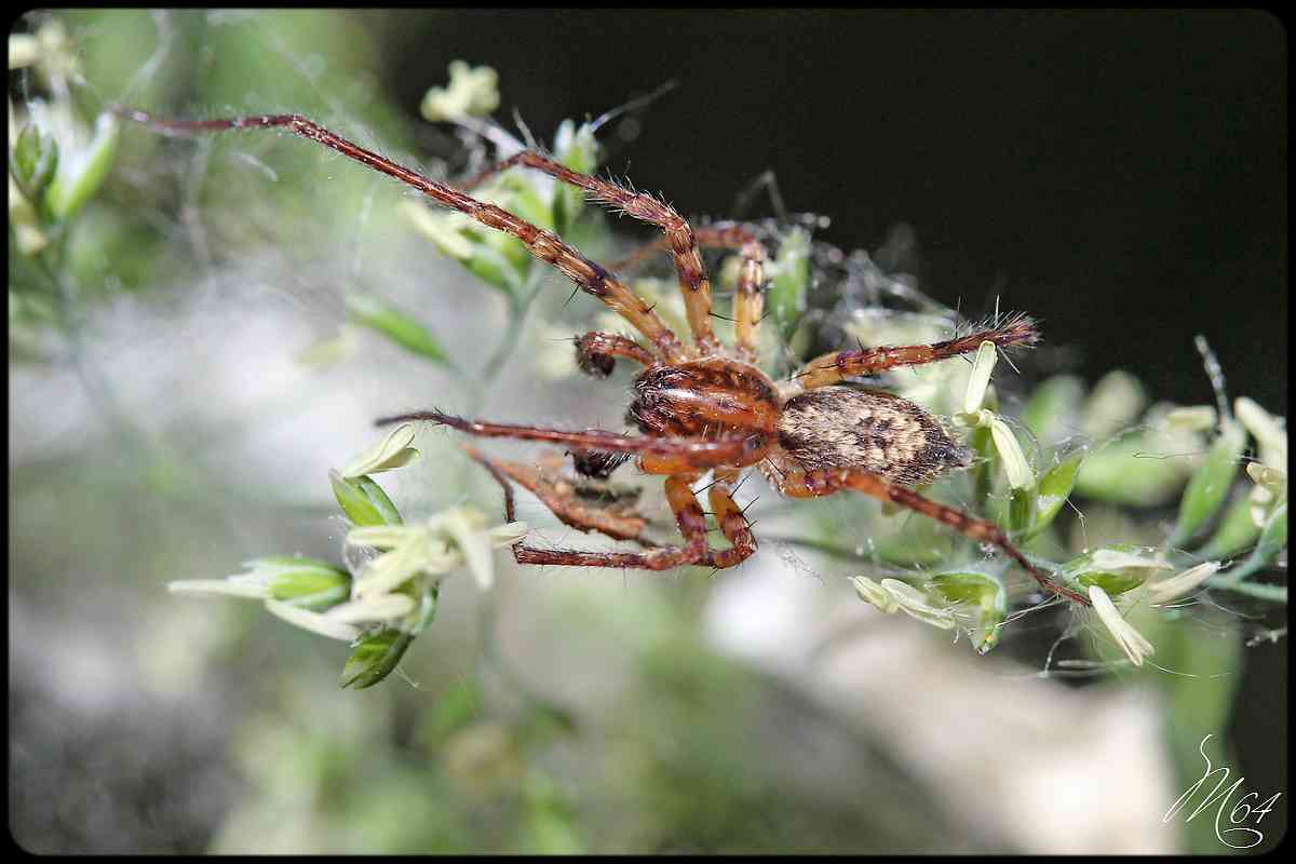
the spot at pixel (244,42) distance to camera: 4.0 cm
depth at the spider seen at (700,388): 3.0 cm
the spider seen at (700,388)–the flower cluster seen at (381,577) distance: 0.8 cm
depth reading for the spot at pixel (24,538): 4.0 cm
real distance the spot at pixel (500,184) to the spot at pixel (189,238): 1.1 cm
the flower cluster seen at (381,577) camera distance: 2.4 cm
distance from the spot at pixel (24,538) to the spot at pixel (244,42): 1.5 cm
